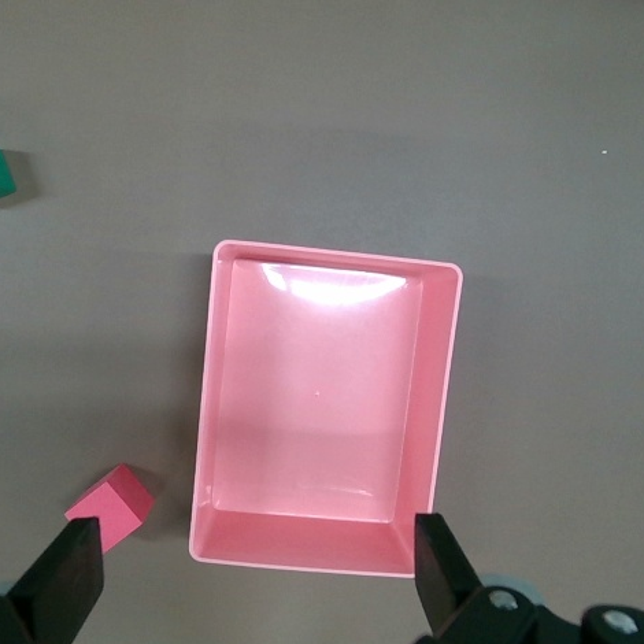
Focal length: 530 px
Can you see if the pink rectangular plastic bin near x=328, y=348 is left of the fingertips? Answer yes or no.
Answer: No.
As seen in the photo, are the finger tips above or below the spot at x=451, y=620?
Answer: Above.
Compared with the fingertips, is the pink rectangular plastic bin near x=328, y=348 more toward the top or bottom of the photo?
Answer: Top.
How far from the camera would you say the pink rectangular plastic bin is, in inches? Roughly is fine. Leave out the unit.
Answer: 24
